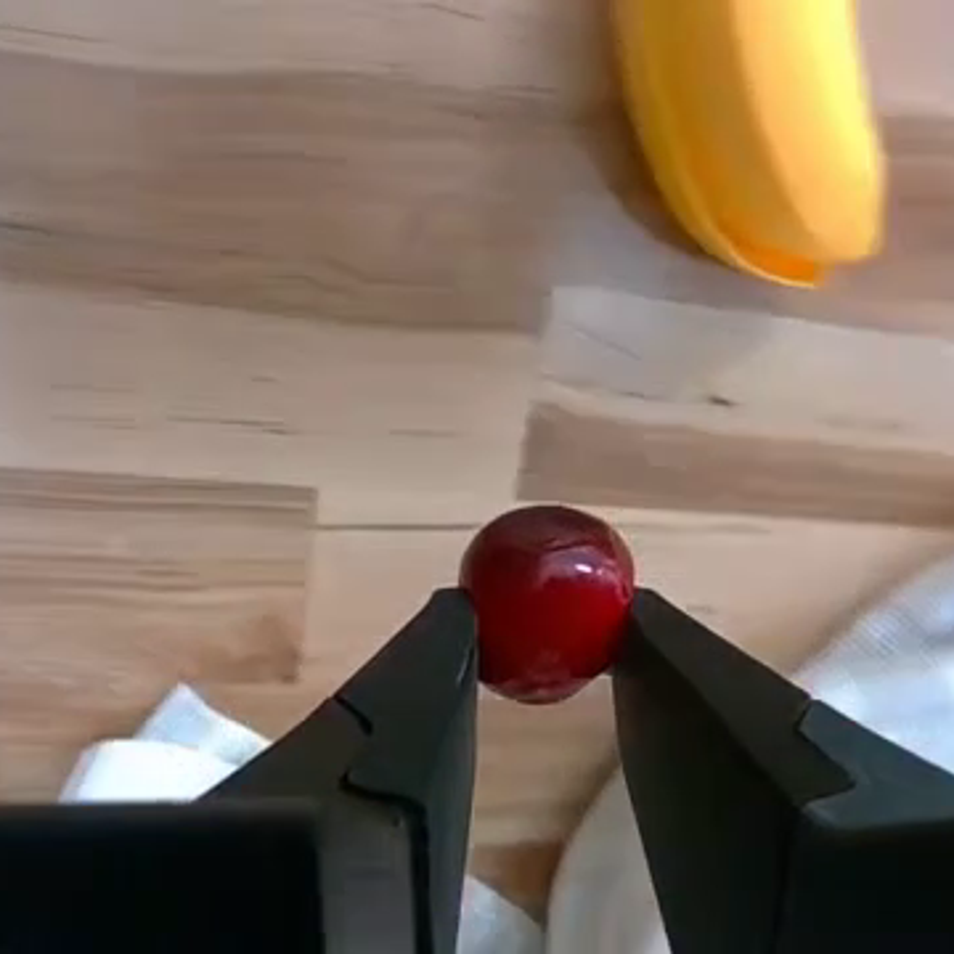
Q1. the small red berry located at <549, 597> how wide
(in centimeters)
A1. Maybe 1.8 centimeters.

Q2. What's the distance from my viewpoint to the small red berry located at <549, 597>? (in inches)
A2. Looks like 3.8 inches.

